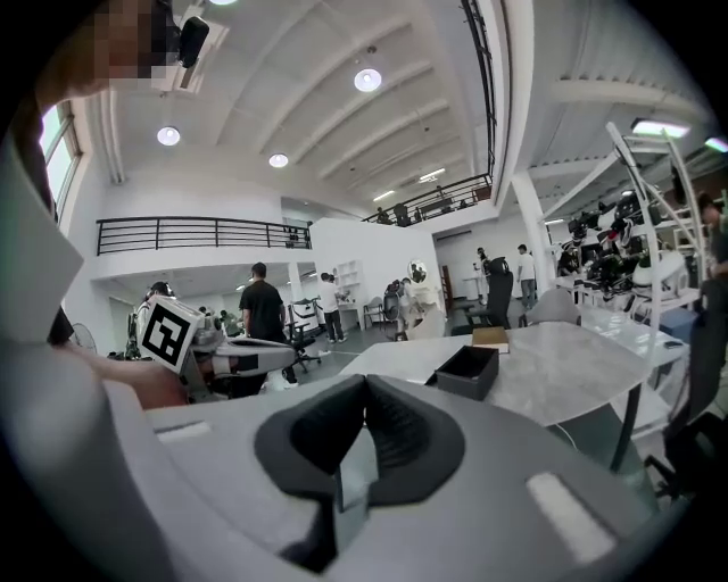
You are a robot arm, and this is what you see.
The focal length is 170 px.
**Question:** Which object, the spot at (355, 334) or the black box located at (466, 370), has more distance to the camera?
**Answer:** spot at (355, 334)

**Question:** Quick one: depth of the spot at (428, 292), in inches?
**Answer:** 137.8

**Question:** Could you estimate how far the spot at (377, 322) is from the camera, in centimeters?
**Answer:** 473.2

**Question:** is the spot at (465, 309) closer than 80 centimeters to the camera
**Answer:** no

